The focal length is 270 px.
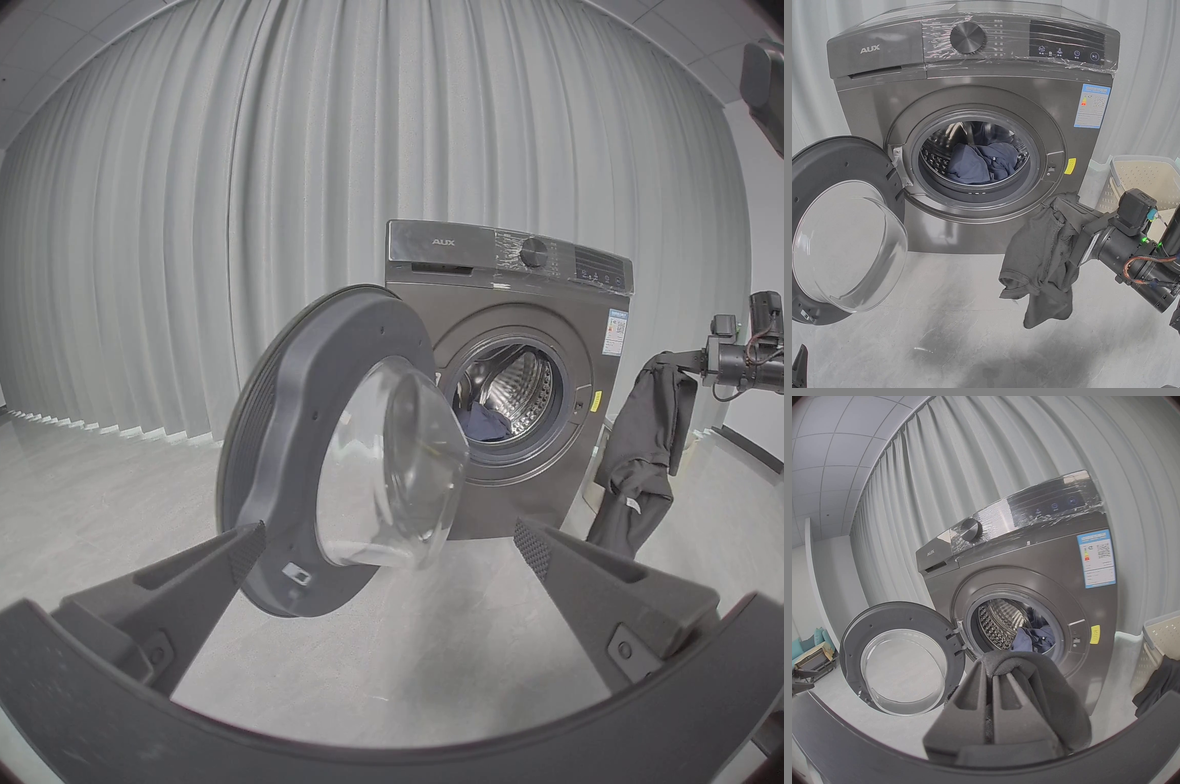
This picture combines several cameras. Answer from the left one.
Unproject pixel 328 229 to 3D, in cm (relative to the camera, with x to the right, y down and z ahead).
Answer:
(-22.7, -59.2, 86.0)

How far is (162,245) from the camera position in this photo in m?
0.812

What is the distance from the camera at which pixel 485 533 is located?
70.2cm

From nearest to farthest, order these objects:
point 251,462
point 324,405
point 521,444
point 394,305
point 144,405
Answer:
point 251,462 < point 324,405 < point 394,305 < point 521,444 < point 144,405

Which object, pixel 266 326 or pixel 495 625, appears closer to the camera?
pixel 495 625

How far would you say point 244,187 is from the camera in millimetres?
787

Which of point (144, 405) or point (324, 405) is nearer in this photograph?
point (324, 405)

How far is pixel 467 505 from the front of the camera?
2.194 feet

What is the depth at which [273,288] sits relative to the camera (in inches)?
35.81

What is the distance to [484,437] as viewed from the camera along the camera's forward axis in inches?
27.92

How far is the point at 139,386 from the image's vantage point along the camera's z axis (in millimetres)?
966

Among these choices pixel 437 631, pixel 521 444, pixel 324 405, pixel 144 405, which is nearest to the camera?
pixel 324 405

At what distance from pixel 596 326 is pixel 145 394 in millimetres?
1746

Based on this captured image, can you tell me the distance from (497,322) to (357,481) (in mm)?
447

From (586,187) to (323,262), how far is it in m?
1.188

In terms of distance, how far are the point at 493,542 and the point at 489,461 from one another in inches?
11.11

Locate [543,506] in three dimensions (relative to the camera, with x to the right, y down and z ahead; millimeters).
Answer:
(440, 331, 676)

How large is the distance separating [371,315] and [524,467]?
59.5cm

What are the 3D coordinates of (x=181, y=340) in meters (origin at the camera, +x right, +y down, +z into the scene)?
(-0.907, -0.223, 0.941)

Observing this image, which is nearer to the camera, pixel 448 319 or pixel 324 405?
pixel 324 405

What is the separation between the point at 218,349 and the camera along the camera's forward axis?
0.959m

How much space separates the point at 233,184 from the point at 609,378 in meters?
1.409

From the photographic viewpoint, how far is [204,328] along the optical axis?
92.9cm
